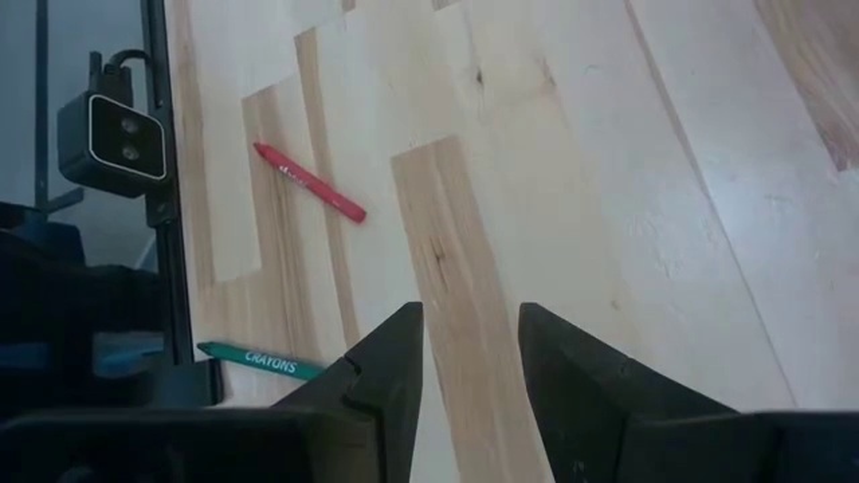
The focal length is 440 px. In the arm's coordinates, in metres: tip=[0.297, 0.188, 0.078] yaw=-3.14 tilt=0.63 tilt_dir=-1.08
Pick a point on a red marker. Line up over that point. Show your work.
Red marker: at (299, 175)
Spot straight below the gripper: (520, 322)
Gap right in the picture: about -0.118 m
Gap up in the picture: about 0.080 m
Picture right, in the arm's axes = (cos(yaw), sin(yaw)) = (cos(-3.14), sin(-3.14)) = (-1.000, -0.002)
Picture up, in the arm's axes = (-sin(yaw), cos(yaw)) = (0.002, -1.000)
Move = gap right * picture right + gap up * picture up = -0.118 * (-1.000, -0.002) + 0.080 * (0.002, -1.000) = (0.118, -0.080) m
New position = tip + move = (0.297, 0.188) + (0.118, -0.080) = (0.415, 0.108) m
Length of the move = sqrt(0.118^2 + (-0.080)^2) = 0.143 m
Lined up before the move (within 0.02 m)? 0.143 >= 0.02, so no
